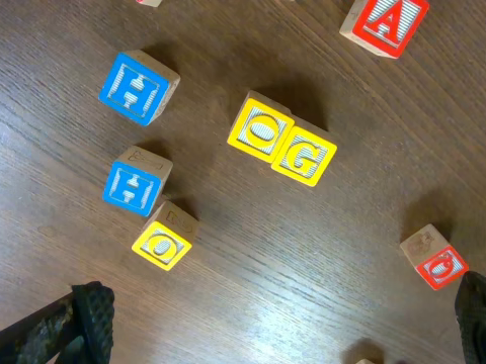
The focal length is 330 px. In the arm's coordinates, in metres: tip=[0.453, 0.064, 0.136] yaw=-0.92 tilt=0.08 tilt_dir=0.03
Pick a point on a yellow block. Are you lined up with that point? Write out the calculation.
Yellow block: pixel (307, 153)
Where the gripper would land: (265, 165)
Gap right in the image ≈ 0.025 m
Gap up in the image ≈ 0.008 m
Image right, in the arm's axes = (cos(yaw), sin(yaw)) = (cos(-0.92), sin(-0.92)) = (0.606, -0.796)
Image up, in the arm's axes = (-sin(yaw), cos(yaw)) = (0.796, 0.606)
Move = gap right * image right + gap up * image up = 0.025 * (0.606, -0.796) + 0.008 * (0.796, 0.606) = (0.022, -0.015) m
New position = tip + move = (0.453, 0.064) + (0.022, -0.015) = (0.475, 0.049) m
Distance to move = sqrt(0.022^2 + (-0.015)^2) = 0.027 m
Lined up (within 0.02 m)? 0.027 >= 0.02, so no
